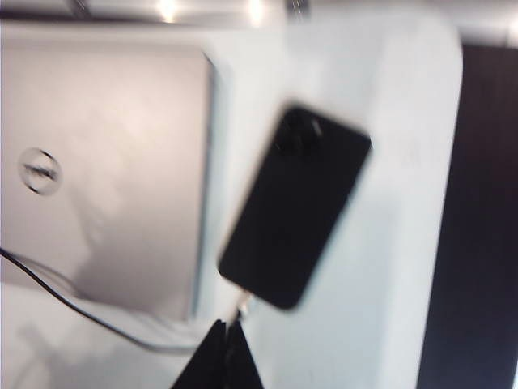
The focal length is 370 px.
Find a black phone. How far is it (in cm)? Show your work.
Location: (303, 185)
Opposite edges: (254, 293), (331, 120)
Size in the image = √((331 - 254)² + (293 - 120)²) = 189 px
Actual size ≈ 16.0 cm
Depth = focal length · actual size / size in the image = 370 · 16.0 / 189 = 31.3 cm
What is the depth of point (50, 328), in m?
0.384
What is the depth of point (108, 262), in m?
0.340
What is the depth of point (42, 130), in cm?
33.9
